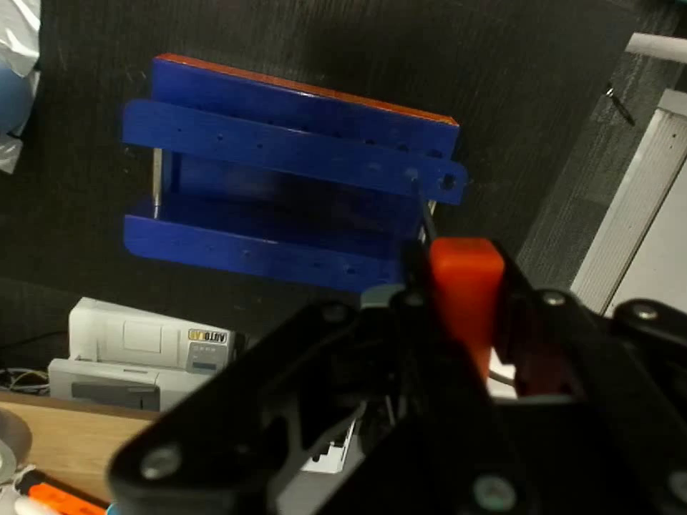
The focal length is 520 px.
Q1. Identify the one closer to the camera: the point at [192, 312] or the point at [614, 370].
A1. The point at [614, 370].

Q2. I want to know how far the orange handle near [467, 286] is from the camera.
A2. 14.3 cm.

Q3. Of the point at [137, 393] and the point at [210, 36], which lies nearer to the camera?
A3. The point at [210, 36].

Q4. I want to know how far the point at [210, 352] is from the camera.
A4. 140.1 cm.

